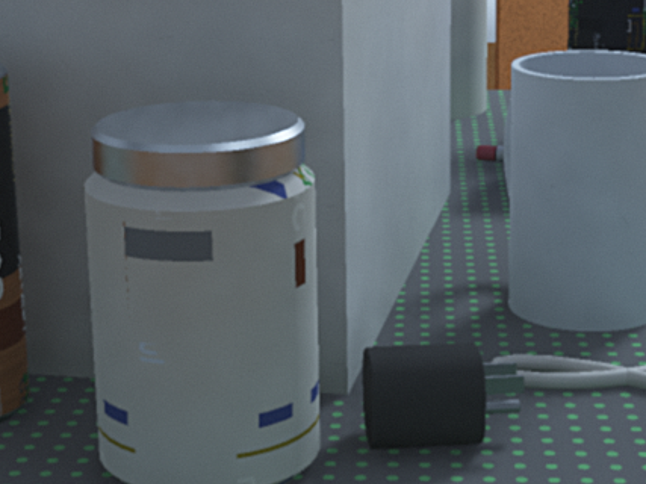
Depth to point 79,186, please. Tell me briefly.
Approximately 621 millimetres.
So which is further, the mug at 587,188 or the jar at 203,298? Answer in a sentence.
The mug is farther.
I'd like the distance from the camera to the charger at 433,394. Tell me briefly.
559 millimetres, roughly.
